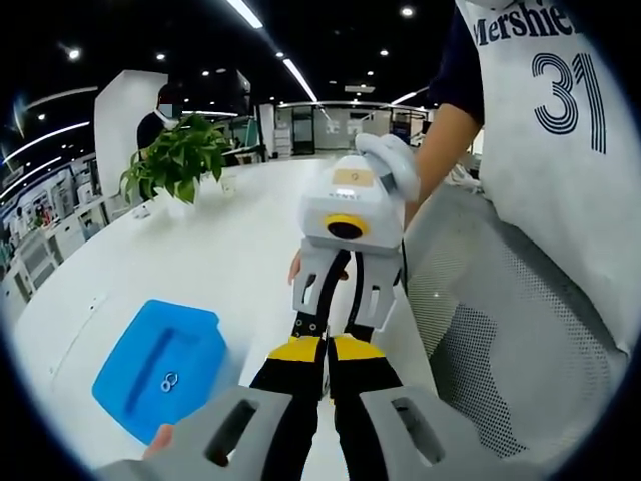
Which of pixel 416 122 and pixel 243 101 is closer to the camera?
pixel 243 101

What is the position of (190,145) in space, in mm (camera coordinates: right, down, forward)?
(-375, -275, 472)

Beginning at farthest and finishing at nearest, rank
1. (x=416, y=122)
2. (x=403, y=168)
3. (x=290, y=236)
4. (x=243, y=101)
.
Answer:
(x=416, y=122) > (x=243, y=101) > (x=290, y=236) > (x=403, y=168)

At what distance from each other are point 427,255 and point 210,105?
6065 millimetres

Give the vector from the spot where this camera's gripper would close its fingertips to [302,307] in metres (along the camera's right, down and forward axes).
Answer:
(-0.019, -0.004, 0.055)

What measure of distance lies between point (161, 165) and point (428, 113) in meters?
6.573

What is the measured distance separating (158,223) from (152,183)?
18.3 cm

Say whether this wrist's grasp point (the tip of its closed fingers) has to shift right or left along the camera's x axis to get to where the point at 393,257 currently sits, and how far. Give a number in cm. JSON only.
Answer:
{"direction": "right", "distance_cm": 5.4}

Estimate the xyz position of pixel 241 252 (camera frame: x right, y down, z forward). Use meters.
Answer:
(-0.164, 0.020, 0.411)

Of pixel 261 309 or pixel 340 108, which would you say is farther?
pixel 340 108

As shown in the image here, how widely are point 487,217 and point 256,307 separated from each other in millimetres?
342

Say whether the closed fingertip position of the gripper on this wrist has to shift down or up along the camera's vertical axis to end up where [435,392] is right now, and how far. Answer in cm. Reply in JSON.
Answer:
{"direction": "down", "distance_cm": 9.5}

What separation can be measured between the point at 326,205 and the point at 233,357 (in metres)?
0.202

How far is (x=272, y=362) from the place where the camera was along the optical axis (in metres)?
0.078

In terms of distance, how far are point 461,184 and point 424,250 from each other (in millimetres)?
1998

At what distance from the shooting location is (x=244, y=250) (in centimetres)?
41.7

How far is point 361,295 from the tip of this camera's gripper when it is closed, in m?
0.056

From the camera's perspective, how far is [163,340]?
0.203m

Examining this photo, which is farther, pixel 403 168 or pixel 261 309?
pixel 261 309

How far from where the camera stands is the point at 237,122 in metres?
5.200

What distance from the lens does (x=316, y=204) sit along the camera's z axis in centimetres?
13.0

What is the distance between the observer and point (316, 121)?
5.188 metres

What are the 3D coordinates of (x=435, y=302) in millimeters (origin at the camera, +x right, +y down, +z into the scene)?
(165, 87, 267)

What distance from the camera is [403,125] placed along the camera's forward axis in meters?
5.053

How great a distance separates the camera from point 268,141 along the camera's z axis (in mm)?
5393

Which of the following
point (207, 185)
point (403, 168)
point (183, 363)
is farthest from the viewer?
point (207, 185)

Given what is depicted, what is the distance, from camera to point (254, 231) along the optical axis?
491 mm
